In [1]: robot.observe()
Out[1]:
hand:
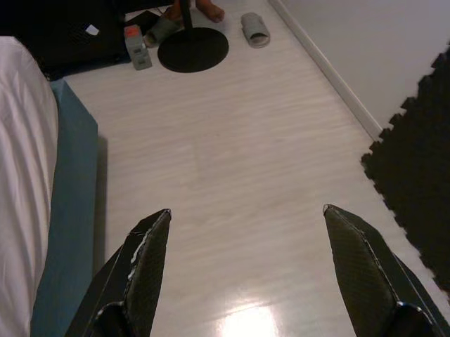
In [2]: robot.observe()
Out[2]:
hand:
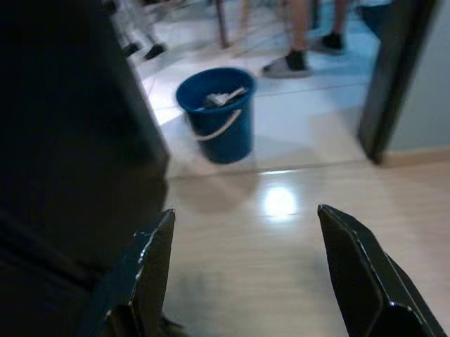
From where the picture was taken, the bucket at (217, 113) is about 919 millimetres away.
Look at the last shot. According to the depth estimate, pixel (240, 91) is 1086 millimetres from the camera.
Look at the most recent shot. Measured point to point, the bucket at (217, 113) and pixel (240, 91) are 218 millimetres apart.
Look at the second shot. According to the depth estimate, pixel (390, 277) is 71 millimetres from the camera.
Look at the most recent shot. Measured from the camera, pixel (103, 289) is 72 millimetres away.
